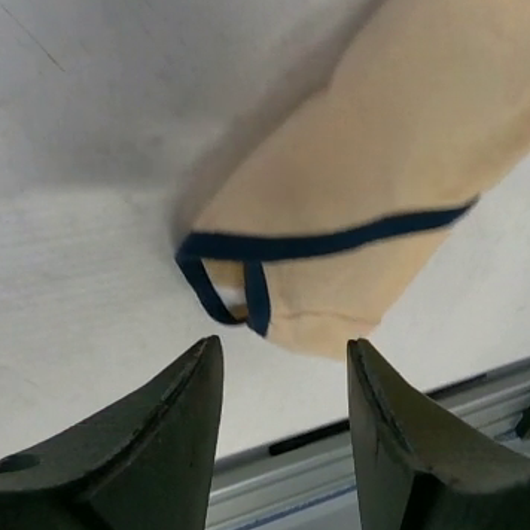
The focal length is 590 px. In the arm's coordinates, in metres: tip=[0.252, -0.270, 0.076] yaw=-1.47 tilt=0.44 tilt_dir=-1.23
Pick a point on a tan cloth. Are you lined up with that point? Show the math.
Tan cloth: pixel (512, 20)
Going straight down, the gripper lands at: (233, 244)
Gap right in the picture ~ 0.095 m
Gap up in the picture ~ 0.050 m
Picture right, in the arm's axes = (cos(yaw), sin(yaw)) = (cos(-1.47), sin(-1.47)) = (0.101, -0.995)
Picture up, in the arm's axes = (-sin(yaw), cos(yaw)) = (0.995, 0.101)
Move = gap right * picture right + gap up * picture up = 0.095 * (0.101, -0.995) + 0.050 * (0.995, 0.101) = (0.059, -0.089) m
New position = tip + move = (0.252, -0.270) + (0.059, -0.089) = (0.311, -0.359) m
Distance to move = sqrt(0.059**2 + (-0.089)**2) = 0.107 m
Lined up (within 0.02 m)? 0.107 >= 0.02, so no
